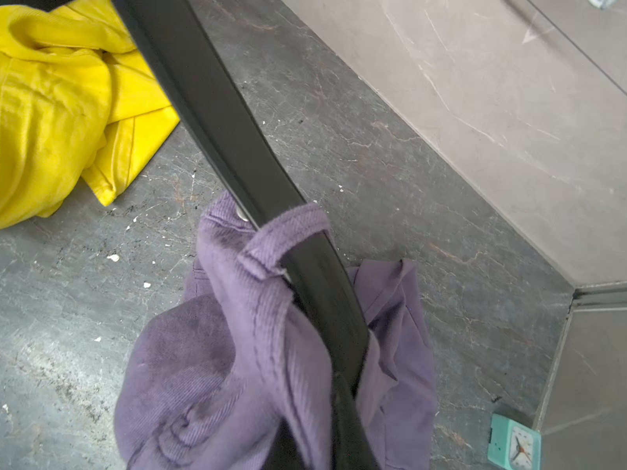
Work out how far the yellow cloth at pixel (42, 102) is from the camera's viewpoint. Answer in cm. Somewhere near 31.2 cm.
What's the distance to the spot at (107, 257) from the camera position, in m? It's roughly 0.338 m from the lens.
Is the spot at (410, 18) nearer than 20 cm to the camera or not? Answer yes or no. no
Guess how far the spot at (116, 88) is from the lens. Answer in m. About 0.382 m.
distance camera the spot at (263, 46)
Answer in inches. Roughly 19.2 in from the viewpoint.
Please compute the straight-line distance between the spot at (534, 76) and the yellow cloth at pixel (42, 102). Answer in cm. I'd say 63.3 cm.
